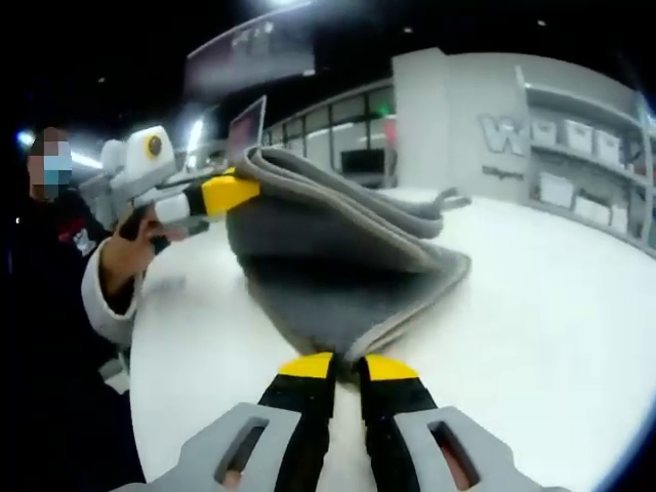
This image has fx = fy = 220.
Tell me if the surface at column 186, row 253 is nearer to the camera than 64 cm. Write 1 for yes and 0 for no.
1

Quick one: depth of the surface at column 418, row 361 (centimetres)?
12.2 cm

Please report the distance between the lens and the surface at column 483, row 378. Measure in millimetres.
98 mm

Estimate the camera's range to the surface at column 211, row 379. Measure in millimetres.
107 mm

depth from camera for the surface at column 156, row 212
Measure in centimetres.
12.6 cm

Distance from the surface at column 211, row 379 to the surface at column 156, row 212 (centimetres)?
13.4 cm

